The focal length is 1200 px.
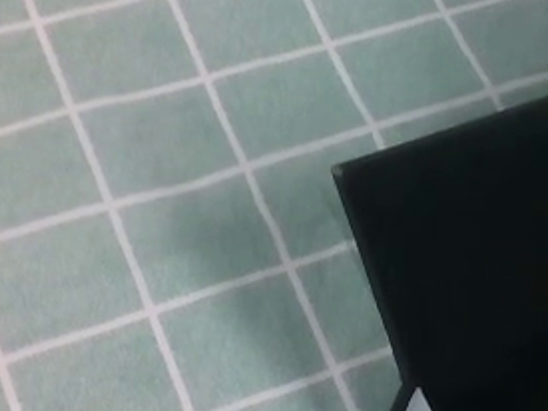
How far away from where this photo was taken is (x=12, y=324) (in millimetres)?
396

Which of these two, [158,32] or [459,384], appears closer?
[459,384]

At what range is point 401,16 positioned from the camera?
1.515ft

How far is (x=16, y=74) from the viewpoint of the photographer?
1.451 feet

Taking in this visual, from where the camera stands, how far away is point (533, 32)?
46.1 cm

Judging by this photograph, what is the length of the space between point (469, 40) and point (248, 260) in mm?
126

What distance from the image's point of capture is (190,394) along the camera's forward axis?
386 mm

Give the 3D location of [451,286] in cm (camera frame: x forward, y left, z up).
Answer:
(33.9, -5.0, -2.3)

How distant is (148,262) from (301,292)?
5.2 cm

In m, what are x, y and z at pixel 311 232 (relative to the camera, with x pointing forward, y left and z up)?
(0.415, -0.013, -0.009)

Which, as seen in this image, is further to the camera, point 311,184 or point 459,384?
point 311,184

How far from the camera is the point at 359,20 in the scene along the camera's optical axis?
0.460m

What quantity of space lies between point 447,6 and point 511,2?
0.025 metres

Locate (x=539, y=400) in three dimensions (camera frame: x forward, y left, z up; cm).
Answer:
(33.2, -7.4, -5.5)

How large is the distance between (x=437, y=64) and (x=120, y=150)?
0.398ft

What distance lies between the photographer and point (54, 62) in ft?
1.462

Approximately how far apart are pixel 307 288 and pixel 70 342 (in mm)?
78

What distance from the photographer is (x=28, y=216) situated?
0.415 metres

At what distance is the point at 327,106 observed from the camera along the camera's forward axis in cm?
44.1
